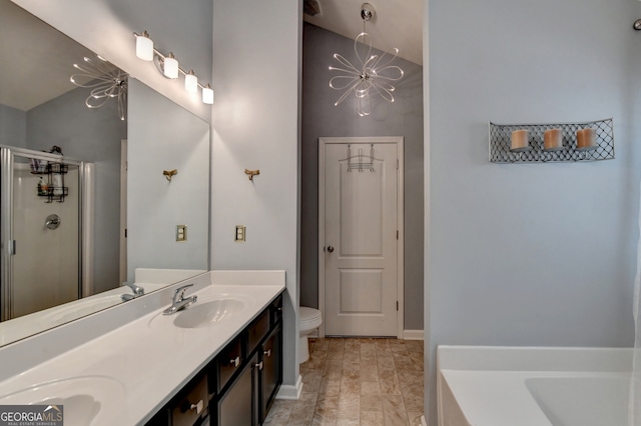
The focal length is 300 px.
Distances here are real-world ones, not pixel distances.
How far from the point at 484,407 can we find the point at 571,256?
3.07 feet

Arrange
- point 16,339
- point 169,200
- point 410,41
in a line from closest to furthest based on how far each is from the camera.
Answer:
point 16,339
point 169,200
point 410,41

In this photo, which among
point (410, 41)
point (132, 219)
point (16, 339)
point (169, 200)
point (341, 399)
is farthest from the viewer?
point (410, 41)

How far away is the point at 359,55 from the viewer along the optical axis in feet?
10.7

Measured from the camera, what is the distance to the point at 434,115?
166 cm

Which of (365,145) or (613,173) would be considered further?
(365,145)

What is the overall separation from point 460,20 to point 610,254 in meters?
1.50

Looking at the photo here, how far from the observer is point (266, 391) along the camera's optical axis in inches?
70.6

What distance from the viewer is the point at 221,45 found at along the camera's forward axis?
2188 millimetres

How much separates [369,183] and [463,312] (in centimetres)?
183

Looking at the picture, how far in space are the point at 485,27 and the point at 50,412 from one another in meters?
2.40

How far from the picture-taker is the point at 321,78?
325 cm

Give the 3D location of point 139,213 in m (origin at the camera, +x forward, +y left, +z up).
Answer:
(1.50, 0.92, 0.00)

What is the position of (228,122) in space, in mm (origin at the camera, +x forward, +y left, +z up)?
(2189, 679, 672)

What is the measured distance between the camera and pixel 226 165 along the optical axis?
2180 mm

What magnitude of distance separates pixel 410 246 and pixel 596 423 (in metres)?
1.92

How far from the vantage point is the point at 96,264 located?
126 cm

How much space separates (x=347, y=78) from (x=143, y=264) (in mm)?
2720

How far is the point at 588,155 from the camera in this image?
61.6 inches

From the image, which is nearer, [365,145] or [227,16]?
[227,16]

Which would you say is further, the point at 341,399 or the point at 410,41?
the point at 410,41

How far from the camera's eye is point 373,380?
7.77 feet

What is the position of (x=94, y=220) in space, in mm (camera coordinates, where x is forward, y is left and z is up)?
(1241, 949, -32)
